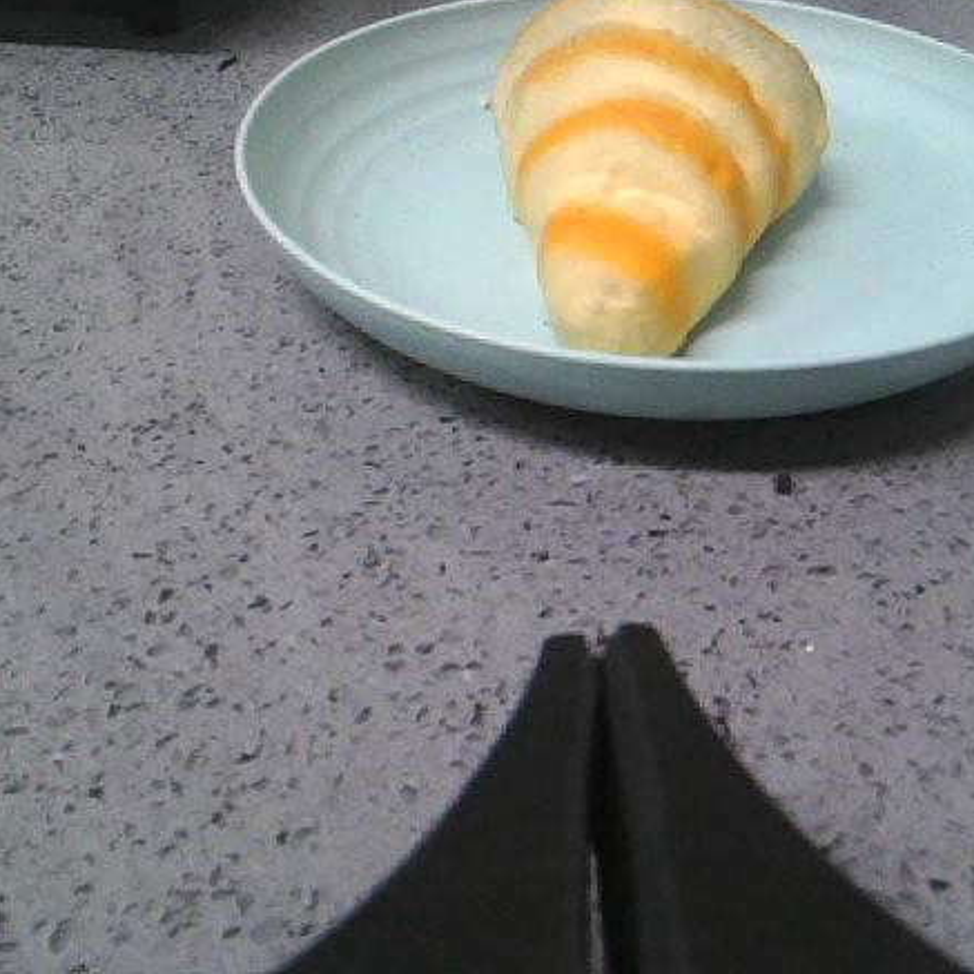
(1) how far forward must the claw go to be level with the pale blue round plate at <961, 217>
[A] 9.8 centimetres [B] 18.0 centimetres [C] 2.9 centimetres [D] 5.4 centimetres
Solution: [B]
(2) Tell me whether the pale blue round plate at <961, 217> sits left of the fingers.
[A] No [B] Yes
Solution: [A]
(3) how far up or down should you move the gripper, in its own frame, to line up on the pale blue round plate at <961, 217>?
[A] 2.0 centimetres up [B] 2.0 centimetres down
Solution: [A]
